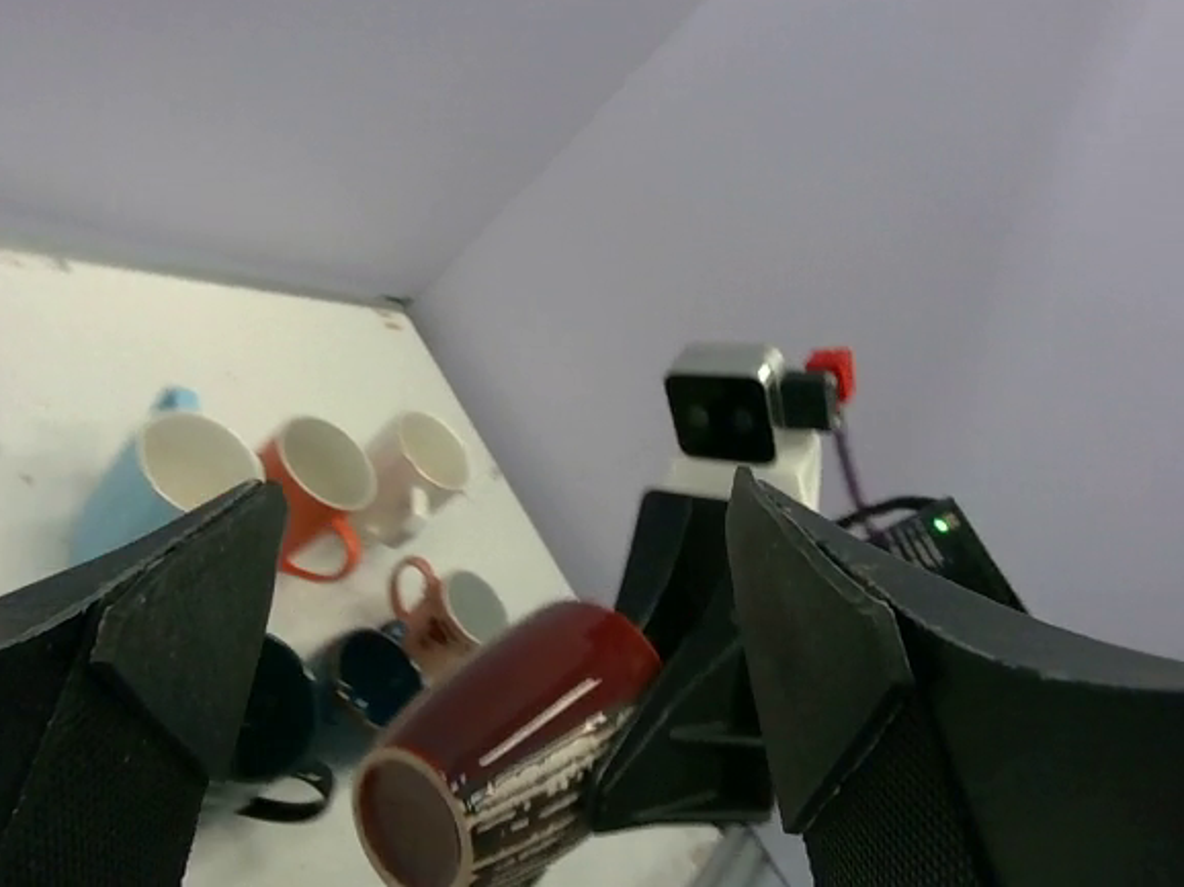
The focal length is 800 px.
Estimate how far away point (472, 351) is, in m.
1.04
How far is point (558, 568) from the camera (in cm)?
92.0
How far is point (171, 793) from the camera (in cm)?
10.6
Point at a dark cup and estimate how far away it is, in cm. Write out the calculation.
Location: (279, 722)
Edge pixels: (260, 819), (312, 679)
Size in pixels = √((312 - 260)² + (819 - 679)²) = 149 px
Actual size ≈ 8.5 cm
Distance = focal length × actual size / size in pixels = 800 × 8.5 / 149 = 45.6 cm
